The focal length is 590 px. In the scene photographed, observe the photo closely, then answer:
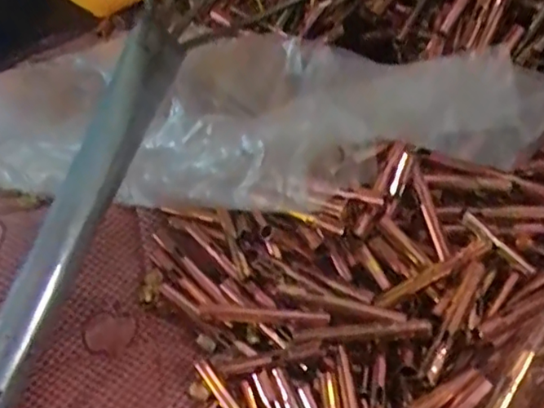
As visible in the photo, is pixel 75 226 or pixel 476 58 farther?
pixel 476 58

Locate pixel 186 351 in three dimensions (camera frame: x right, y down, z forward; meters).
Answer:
(-0.040, 0.068, 0.273)

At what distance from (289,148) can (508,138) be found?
0.353ft

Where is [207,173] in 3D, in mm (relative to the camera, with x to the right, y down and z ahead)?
(-32, -15, 288)

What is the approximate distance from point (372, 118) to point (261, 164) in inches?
2.48

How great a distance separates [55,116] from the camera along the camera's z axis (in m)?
0.348

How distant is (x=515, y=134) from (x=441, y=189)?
45mm

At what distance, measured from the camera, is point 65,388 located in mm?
259

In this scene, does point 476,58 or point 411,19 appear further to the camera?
point 411,19

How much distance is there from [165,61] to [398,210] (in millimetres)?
149

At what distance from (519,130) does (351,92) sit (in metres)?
0.084

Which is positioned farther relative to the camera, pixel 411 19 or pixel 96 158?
pixel 411 19

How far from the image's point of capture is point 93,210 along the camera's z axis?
272 millimetres

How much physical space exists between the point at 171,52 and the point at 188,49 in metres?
0.012

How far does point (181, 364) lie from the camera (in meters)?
0.270

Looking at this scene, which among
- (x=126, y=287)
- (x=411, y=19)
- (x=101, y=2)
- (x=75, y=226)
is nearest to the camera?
(x=75, y=226)

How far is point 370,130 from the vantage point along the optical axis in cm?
29.6

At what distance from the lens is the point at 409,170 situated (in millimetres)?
284

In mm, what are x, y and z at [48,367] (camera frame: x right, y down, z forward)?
(-102, 75, 266)

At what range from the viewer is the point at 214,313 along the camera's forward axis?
275 mm

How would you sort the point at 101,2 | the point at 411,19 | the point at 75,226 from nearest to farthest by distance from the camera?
1. the point at 75,226
2. the point at 411,19
3. the point at 101,2

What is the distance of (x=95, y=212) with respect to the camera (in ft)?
0.897

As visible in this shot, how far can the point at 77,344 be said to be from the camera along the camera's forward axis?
276 mm
